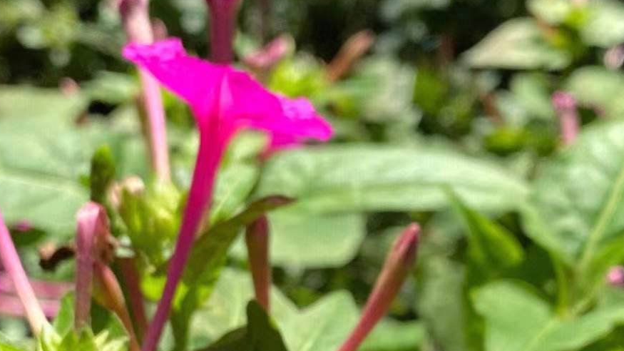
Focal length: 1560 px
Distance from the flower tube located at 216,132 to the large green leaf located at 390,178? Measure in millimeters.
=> It's about 73 mm.
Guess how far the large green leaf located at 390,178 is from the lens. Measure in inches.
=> Approximately 10.3 in.
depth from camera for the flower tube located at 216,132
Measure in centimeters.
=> Estimated at 19.3 cm.
